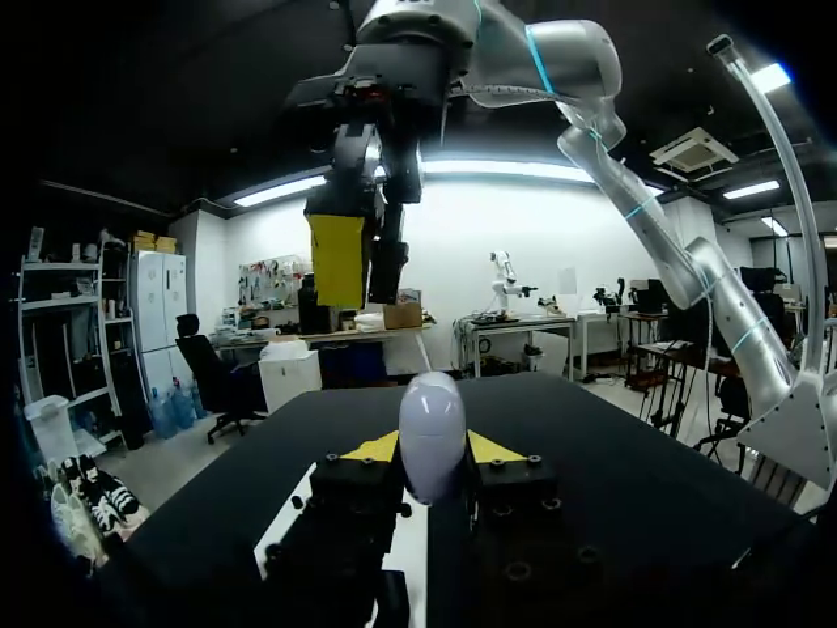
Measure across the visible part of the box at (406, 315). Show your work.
Actual span ≈ 34.9 cm
Edge pixels: (383, 317), (421, 314)
Span in pixels = √((421 − 383)² + (317 − 314)²) = 38 px
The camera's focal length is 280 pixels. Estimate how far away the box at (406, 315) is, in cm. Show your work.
Distance = focal length × actual span ÷ span in pixels = 280 × 34.9 ÷ 38 = 257.2 cm
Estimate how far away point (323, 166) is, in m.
2.577
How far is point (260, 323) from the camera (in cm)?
294.2
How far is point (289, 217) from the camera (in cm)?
298.9
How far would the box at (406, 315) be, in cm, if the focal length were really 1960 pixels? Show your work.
Distance = focal length × actual span ÷ span in pixels = 1960 × 34.9 ÷ 38 = 1800.1 cm
